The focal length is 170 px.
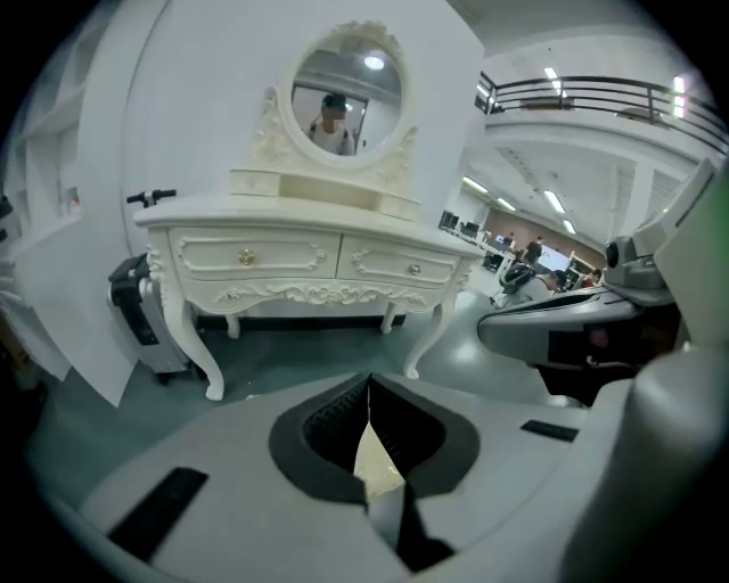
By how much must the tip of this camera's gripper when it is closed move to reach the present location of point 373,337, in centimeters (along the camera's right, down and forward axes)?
(3.4, 25.8, 101.5)

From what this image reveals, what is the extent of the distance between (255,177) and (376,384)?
636mm

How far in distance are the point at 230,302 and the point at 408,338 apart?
1099 mm

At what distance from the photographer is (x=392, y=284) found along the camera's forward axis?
1.585 feet

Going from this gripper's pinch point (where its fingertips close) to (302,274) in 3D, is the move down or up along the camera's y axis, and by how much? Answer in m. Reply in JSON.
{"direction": "up", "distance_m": 0.092}

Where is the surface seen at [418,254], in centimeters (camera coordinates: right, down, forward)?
(13.7, -9.7, 43.8)

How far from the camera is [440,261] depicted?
1.506 feet

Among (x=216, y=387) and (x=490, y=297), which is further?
(x=490, y=297)

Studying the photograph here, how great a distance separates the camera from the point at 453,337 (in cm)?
135.2

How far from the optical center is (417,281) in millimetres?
490

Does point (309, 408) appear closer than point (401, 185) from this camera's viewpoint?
Yes

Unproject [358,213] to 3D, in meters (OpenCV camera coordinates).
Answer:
(-0.025, -0.228, 0.479)

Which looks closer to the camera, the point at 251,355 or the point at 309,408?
the point at 309,408

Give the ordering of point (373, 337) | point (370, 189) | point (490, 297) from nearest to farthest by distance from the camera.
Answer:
point (370, 189)
point (373, 337)
point (490, 297)

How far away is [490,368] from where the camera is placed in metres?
1.12

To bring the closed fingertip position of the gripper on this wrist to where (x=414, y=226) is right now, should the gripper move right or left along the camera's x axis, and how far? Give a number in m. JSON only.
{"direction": "right", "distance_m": 0.156}

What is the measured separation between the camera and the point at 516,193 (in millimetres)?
3327

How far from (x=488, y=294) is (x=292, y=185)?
10.043 ft

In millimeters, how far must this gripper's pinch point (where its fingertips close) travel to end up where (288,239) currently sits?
326

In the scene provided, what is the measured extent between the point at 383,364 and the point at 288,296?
758mm

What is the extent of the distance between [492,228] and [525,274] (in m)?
4.35

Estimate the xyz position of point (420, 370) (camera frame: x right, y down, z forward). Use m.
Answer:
(0.339, 0.499, 0.995)

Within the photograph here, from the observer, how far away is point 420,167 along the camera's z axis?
67.2 cm

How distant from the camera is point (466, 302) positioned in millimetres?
2020

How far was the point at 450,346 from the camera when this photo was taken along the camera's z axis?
1.24 m

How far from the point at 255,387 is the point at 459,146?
1.56 m

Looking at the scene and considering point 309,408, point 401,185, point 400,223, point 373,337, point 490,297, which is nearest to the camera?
point 309,408
